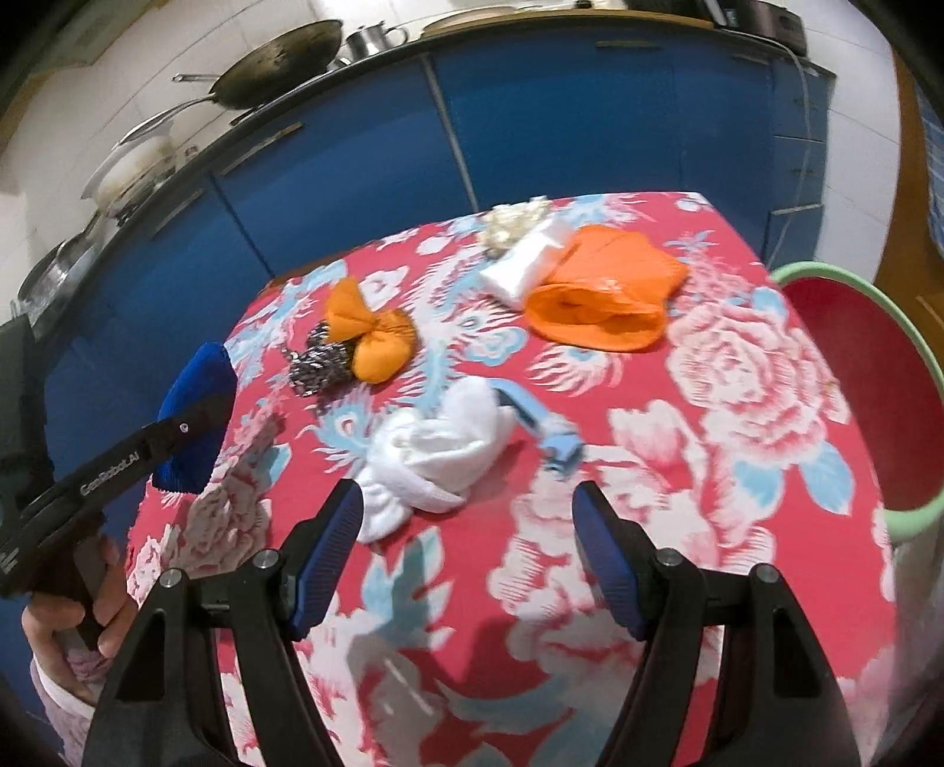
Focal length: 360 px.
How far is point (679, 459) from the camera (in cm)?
14.2
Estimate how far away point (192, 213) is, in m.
0.428
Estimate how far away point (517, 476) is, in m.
0.164
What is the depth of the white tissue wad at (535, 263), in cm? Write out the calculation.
True size ≈ 3.1 cm
Edge pixels: (513, 245), (549, 275)
Size in pixels = sqrt((549 - 513)^2 + (275 - 245)^2) = 47 px
Distance from the camera = focal length * true size / size in pixels = 360 * 3.1 / 47 = 23.7 cm
